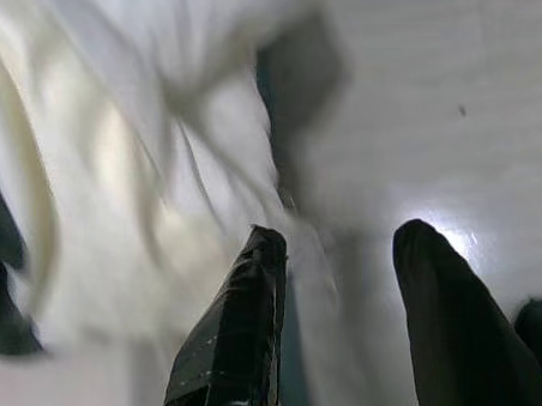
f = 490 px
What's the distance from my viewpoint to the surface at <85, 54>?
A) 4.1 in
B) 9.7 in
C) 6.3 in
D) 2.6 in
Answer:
C
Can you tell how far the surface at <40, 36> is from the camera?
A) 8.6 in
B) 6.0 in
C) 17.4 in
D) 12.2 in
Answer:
B
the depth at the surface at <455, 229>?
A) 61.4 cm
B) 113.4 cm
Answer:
A
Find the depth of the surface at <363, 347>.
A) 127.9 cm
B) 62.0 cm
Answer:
B
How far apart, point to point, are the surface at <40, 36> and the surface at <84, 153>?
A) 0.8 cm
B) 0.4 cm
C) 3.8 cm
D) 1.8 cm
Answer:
C
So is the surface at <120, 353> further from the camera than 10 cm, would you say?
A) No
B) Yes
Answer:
B
